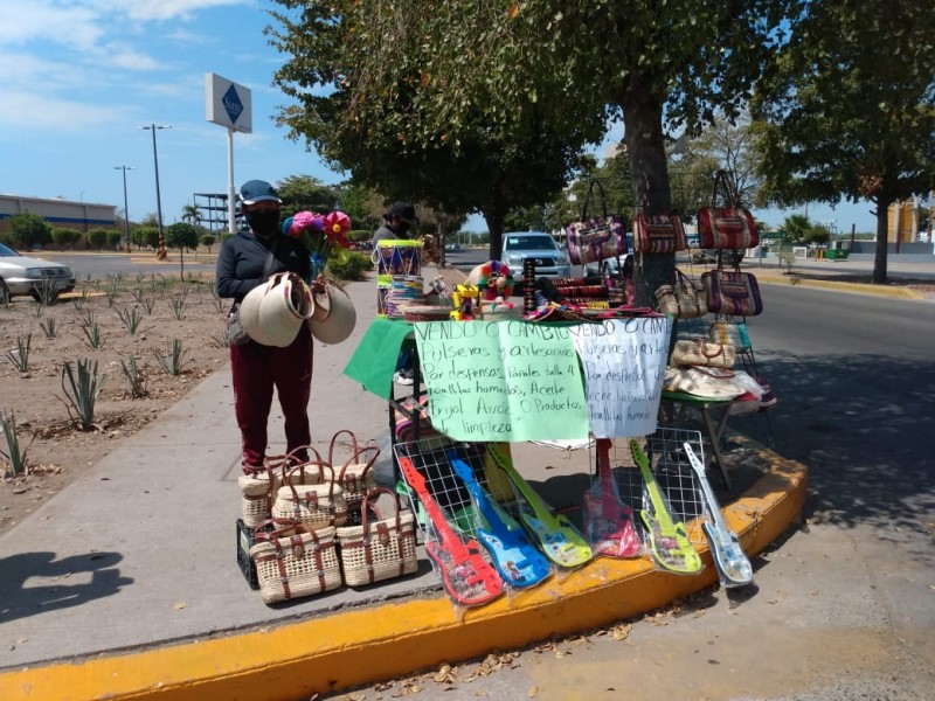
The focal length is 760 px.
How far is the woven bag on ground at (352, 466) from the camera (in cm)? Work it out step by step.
Edges: (350, 430), (350, 504)
Physical size ≈ 37.9 cm
Size in the image = 504 − 430 = 74 px
Depth = focal length × physical size ÷ size in the image = 760 × 37.9 ÷ 74 = 389.2 cm
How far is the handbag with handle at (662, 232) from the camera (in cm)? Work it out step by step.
Edges: (634, 234), (684, 234)
Physical size ≈ 35.2 cm
Size in the image = 684 − 634 = 50 px
Depth = focal length × physical size ÷ size in the image = 760 × 35.2 ÷ 50 = 535.0 cm
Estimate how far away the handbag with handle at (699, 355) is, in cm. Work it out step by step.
Edges: (672, 351), (736, 355)
Physical size ≈ 38.1 cm
Size in the image = √((736 − 672)² + (355 − 351)²) = 64 px
Depth = focal length × physical size ÷ size in the image = 760 × 38.1 ÷ 64 = 452.4 cm
